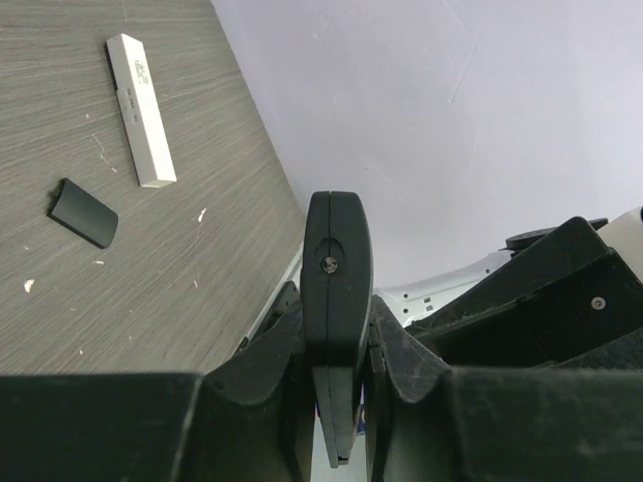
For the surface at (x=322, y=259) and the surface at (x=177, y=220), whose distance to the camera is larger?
The surface at (x=177, y=220).
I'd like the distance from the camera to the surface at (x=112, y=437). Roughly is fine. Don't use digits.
Three centimetres.
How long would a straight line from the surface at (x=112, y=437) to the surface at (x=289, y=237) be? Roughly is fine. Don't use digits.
Seventy-two centimetres.
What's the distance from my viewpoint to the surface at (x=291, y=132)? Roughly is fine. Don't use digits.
Eighty centimetres.
